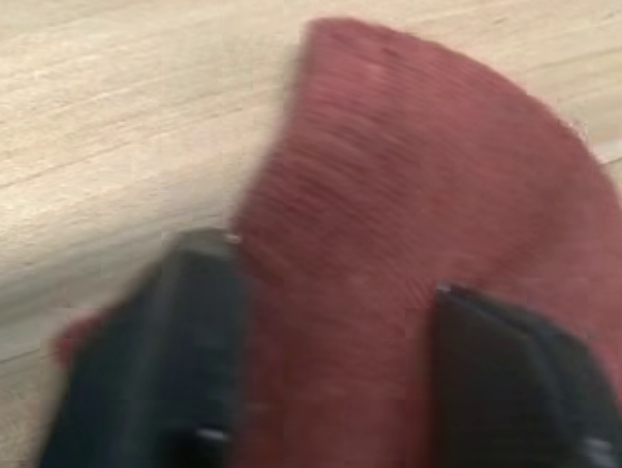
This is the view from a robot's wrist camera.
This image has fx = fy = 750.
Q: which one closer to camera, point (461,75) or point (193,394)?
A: Point (193,394)
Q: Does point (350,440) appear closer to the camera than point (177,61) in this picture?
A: Yes
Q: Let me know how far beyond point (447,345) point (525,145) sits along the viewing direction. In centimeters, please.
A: 2.1 cm
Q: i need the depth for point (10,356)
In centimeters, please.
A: 10.4 cm
